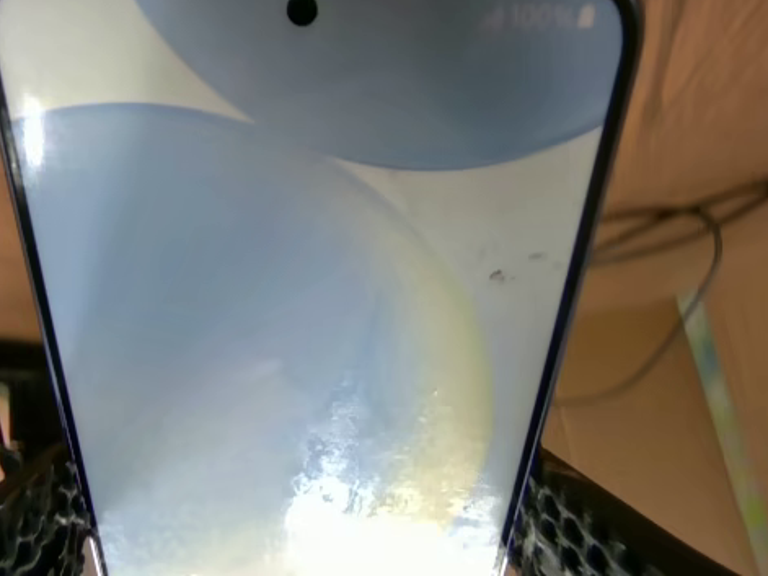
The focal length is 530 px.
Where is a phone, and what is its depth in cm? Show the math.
Pixel: (308, 162)
Opposite edges: (33, 282), (579, 282)
Span in pixels = 579 - 33 = 546 px
Actual span ≈ 7.5 cm
Depth = focal length * actual span / span in pixels = 530 * 7.5 / 546 = 7.3 cm
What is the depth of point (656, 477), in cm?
85.0
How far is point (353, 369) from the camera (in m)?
0.078
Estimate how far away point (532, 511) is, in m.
0.086
